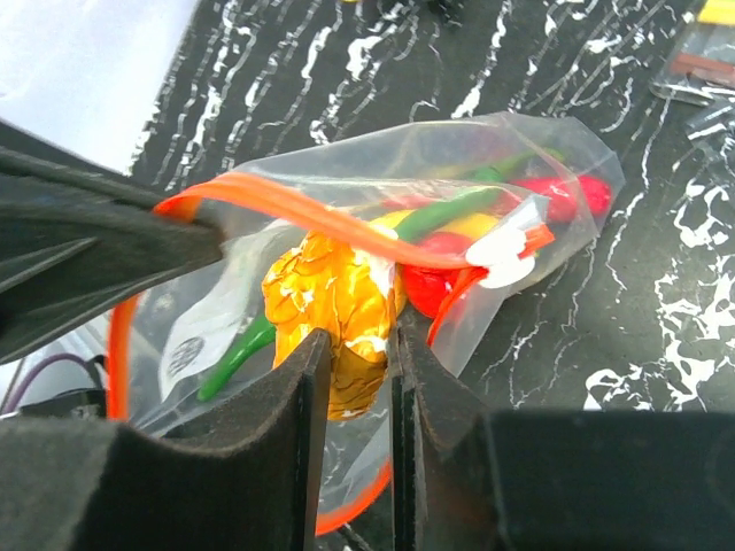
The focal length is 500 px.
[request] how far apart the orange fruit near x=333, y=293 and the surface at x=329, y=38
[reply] Around 403 millimeters.
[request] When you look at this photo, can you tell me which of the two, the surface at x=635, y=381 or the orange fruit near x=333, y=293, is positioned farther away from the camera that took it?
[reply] I think the surface at x=635, y=381.
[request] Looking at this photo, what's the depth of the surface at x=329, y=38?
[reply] The surface at x=329, y=38 sits about 475 millimeters away.
